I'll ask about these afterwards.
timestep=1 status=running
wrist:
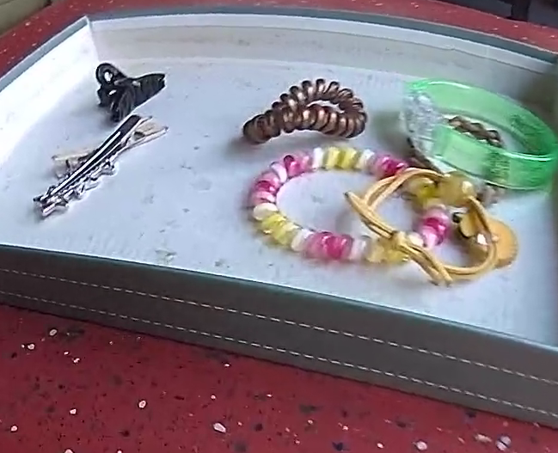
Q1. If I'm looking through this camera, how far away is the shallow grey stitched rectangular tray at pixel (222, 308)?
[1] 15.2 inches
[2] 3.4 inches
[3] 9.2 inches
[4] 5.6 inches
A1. 4

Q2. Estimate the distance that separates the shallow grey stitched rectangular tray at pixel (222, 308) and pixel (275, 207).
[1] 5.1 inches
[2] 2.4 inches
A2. 2

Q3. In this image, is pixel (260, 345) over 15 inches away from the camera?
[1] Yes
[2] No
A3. 2

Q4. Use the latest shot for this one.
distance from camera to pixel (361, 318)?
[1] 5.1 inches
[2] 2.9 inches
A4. 1

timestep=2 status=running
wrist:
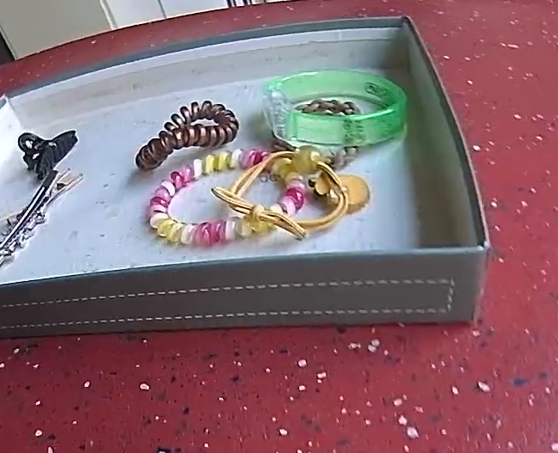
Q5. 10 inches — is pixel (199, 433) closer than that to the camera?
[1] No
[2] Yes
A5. 2

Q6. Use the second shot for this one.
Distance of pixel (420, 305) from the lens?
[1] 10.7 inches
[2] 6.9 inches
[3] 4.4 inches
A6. 2

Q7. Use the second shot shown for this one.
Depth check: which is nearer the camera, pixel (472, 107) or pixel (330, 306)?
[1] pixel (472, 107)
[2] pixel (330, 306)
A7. 2

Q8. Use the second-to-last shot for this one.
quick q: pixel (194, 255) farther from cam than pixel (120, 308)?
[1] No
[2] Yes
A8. 2

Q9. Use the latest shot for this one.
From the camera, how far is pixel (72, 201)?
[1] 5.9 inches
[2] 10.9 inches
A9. 2

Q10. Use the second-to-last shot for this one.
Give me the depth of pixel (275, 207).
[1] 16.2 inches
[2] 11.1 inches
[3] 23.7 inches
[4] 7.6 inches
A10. 4

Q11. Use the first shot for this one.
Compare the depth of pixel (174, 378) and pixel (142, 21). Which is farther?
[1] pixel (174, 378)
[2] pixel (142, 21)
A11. 2

